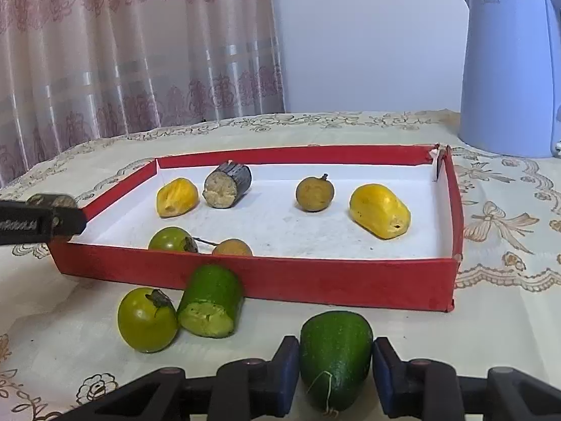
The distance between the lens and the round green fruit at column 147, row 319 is 18cm.
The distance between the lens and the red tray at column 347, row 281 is 20cm.
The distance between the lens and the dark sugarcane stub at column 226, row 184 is 32cm.
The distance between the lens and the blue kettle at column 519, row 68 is 38cm.
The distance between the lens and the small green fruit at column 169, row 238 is 23cm.
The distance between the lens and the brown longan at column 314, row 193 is 30cm.
